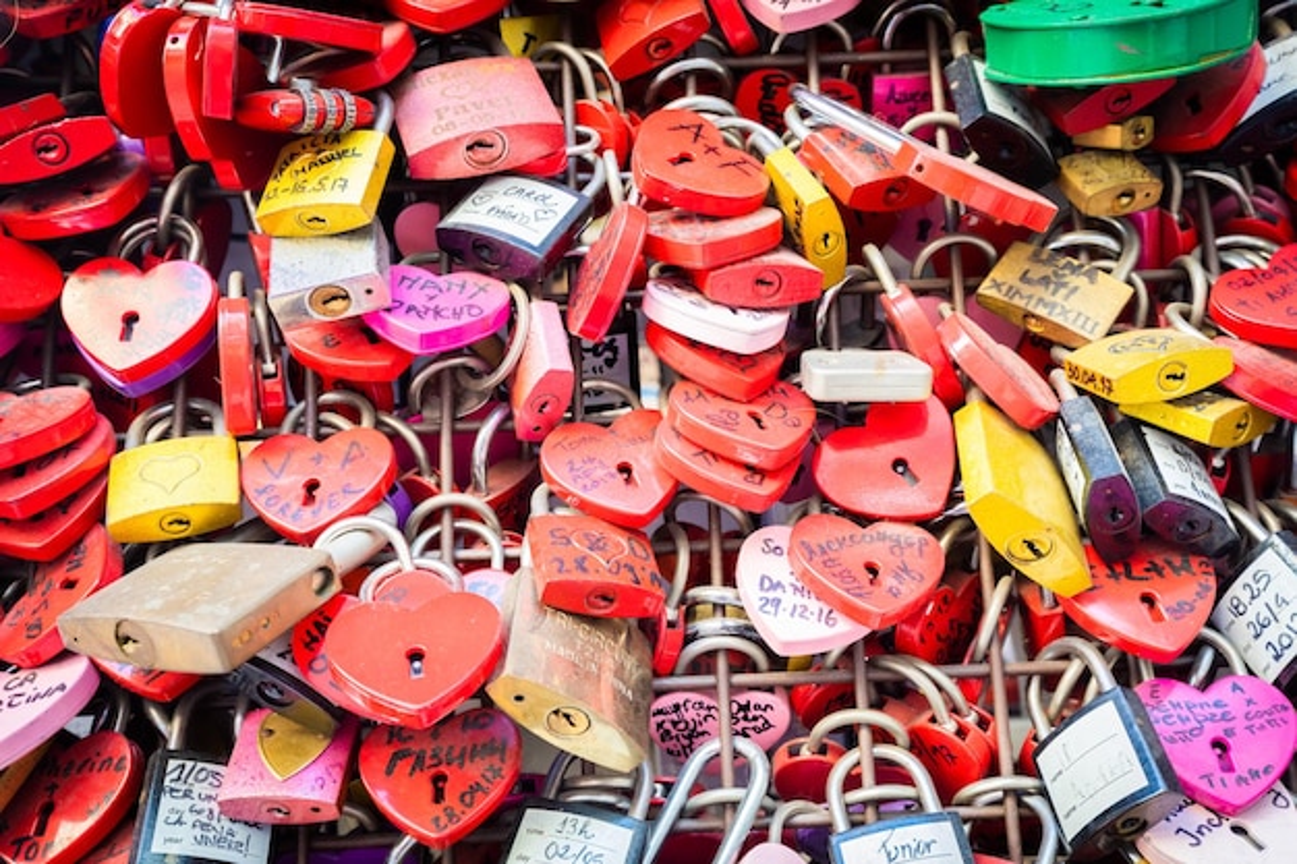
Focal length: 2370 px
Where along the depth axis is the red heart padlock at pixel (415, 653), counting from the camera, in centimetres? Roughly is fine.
I'd estimate 55 centimetres.
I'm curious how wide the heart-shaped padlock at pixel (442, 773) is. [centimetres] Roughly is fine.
Approximately 4 centimetres.
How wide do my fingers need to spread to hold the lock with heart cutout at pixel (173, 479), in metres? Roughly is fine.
I'd say 0.03 metres.
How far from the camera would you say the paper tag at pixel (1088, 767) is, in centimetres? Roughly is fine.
The depth is 56 centimetres.
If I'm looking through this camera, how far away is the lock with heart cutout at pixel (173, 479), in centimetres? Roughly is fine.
That's 59 centimetres.
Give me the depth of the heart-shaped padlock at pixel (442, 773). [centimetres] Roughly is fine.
I'd say 56 centimetres.
